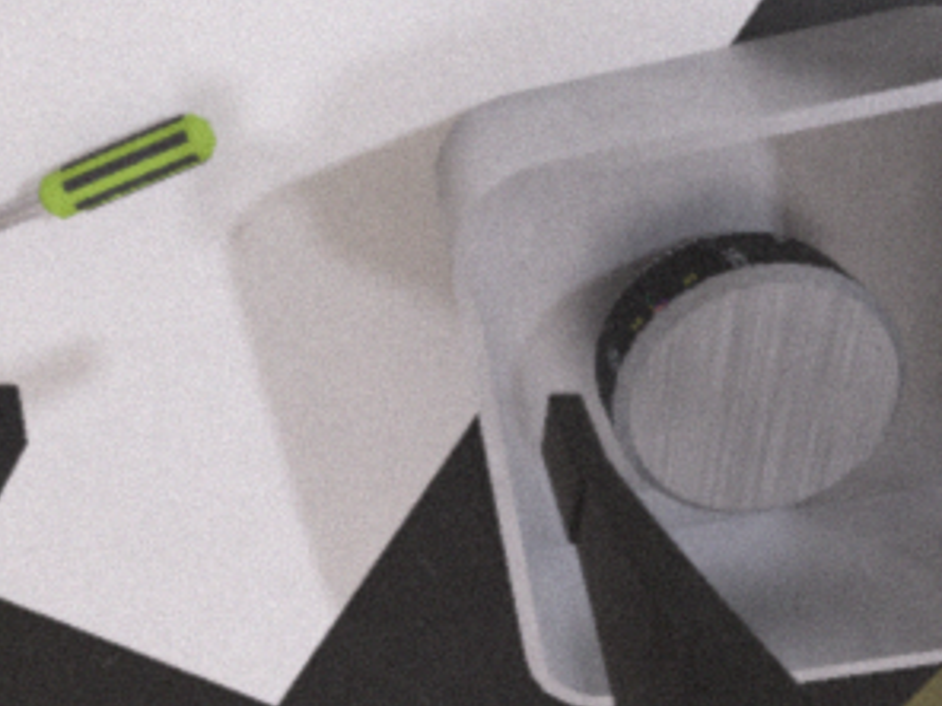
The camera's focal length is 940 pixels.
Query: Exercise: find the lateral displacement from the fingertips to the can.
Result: 5.0 inches right
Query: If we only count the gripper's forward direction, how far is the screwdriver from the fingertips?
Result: 4.8 inches
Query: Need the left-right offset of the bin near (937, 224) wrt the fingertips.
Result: 7.5 inches right
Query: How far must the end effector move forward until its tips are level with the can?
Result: 3.7 inches
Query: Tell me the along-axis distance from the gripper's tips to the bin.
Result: 5.1 inches
